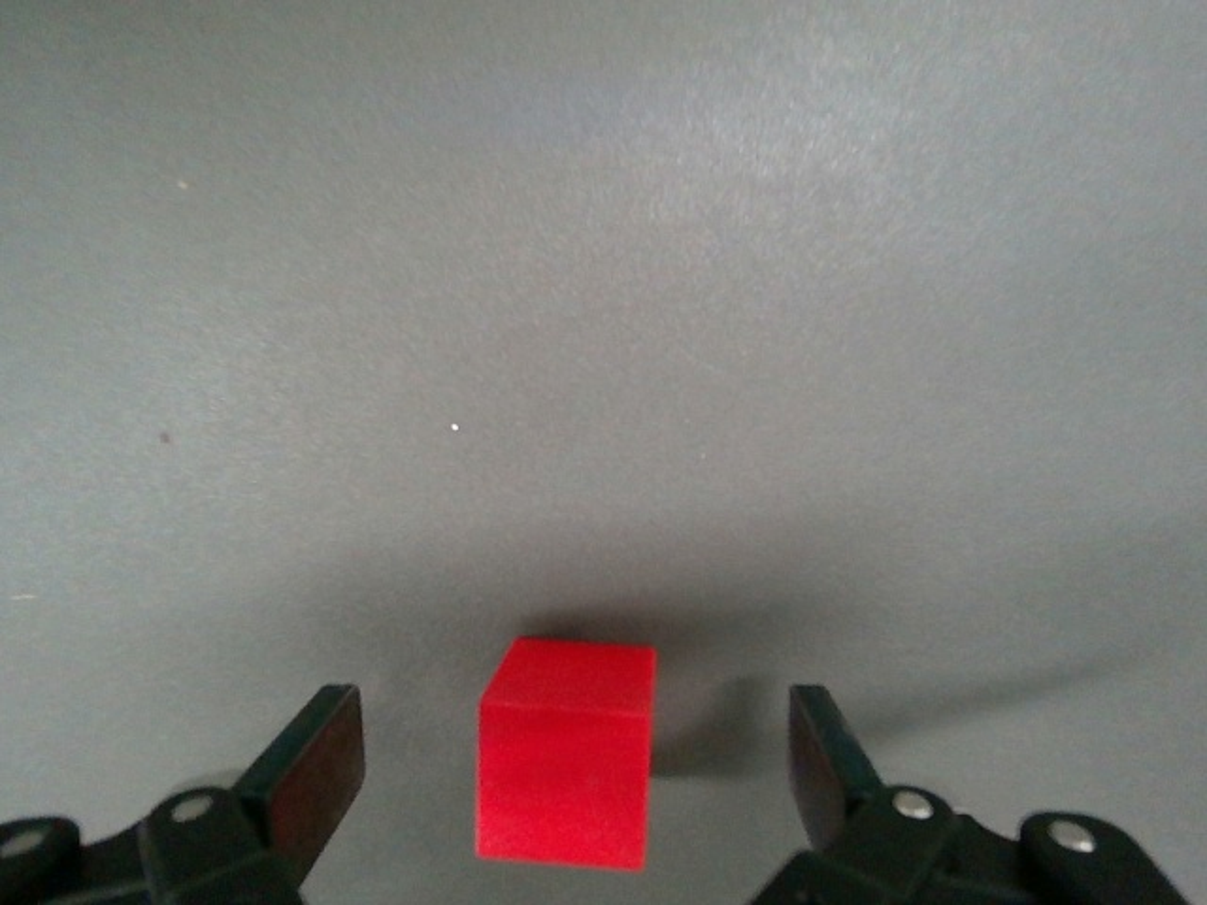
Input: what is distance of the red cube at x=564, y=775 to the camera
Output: Somewhere near 5.6 in.
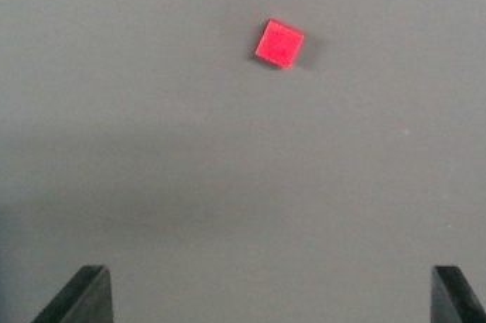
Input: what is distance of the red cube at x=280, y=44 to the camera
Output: Somewhere near 21.0 in.
